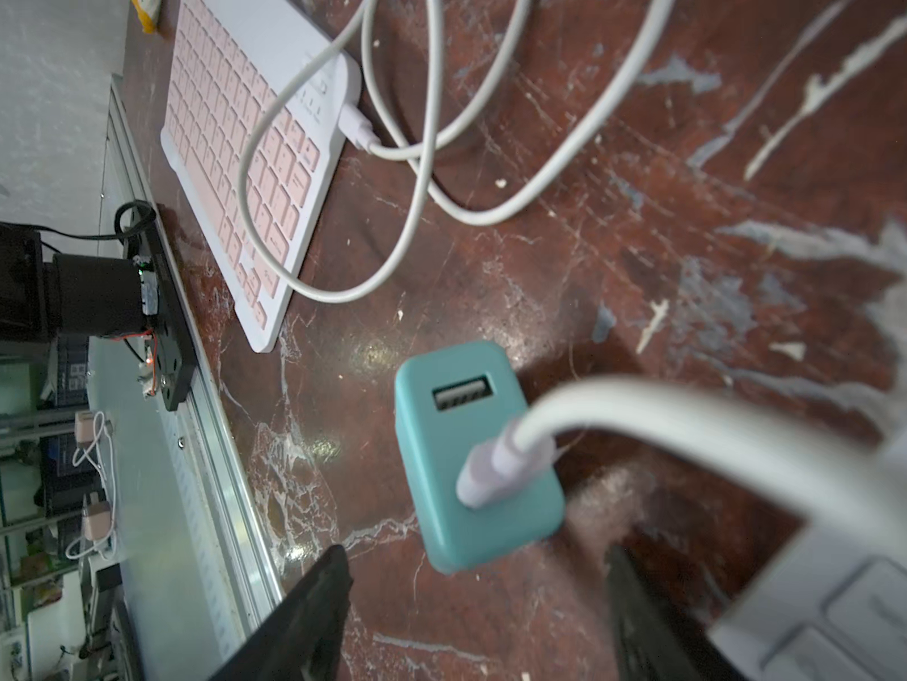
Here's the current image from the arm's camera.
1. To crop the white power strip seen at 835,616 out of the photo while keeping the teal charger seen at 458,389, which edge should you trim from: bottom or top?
bottom
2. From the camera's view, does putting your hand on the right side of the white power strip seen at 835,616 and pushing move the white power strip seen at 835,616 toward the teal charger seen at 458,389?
yes
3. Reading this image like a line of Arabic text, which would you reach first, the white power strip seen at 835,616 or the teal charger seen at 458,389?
the white power strip
